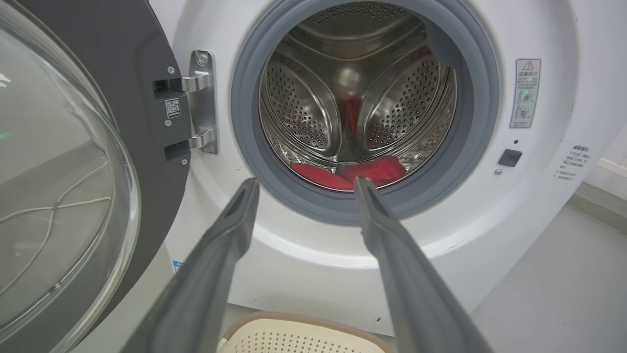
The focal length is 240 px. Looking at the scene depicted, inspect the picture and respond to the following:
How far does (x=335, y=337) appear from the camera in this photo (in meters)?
0.43

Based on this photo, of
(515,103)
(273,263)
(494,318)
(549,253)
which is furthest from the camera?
(549,253)

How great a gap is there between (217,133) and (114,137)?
0.19m

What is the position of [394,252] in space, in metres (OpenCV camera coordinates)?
(0.025, 0.025, 0.071)

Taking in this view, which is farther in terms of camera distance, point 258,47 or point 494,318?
point 494,318

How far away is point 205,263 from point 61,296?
0.28 meters

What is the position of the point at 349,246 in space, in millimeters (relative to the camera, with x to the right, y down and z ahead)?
(70, 139, 434)

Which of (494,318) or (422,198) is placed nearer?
(422,198)

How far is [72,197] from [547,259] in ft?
4.23

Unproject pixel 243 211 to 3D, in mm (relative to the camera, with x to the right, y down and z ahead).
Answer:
(-25, 15, 89)

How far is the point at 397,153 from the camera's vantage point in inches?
28.45

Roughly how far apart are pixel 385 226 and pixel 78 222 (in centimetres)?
30.9

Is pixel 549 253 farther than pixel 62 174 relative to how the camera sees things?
Yes

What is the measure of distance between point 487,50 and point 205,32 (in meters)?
0.33

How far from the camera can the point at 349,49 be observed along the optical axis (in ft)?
2.01

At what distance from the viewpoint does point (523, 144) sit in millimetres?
303

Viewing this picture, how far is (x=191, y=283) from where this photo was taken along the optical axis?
2.50 inches

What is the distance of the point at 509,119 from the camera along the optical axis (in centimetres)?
29.1

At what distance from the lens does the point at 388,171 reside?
0.53 metres

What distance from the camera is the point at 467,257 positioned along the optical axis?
1.259 feet

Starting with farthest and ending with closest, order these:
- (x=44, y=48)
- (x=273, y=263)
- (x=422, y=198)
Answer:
(x=273, y=263)
(x=422, y=198)
(x=44, y=48)

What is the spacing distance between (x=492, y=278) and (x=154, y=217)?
21.02 inches

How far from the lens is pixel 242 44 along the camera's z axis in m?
0.30
